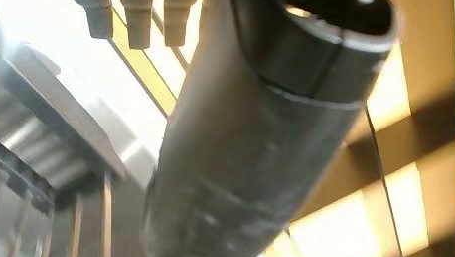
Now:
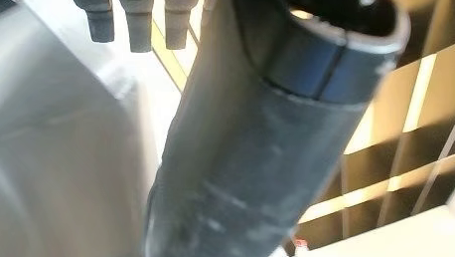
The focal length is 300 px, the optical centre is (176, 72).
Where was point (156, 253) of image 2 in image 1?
on the gripper
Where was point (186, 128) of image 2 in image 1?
on the gripper
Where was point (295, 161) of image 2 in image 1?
on the gripper
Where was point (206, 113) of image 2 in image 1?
on the gripper
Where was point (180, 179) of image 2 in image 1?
on the gripper
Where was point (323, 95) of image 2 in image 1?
on the gripper
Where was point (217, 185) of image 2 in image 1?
on the gripper
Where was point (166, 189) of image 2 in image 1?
on the gripper
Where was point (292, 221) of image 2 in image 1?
on the gripper
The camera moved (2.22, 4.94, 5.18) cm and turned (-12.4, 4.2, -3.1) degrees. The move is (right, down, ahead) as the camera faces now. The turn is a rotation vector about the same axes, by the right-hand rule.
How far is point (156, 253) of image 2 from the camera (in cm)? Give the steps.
Match in image 1: it moves with the camera, so can't triangulate
Depth by eye ≈ 8.8 cm
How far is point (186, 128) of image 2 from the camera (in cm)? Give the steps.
Match in image 1: it moves with the camera, so can't triangulate
Depth by eye ≈ 6.8 cm
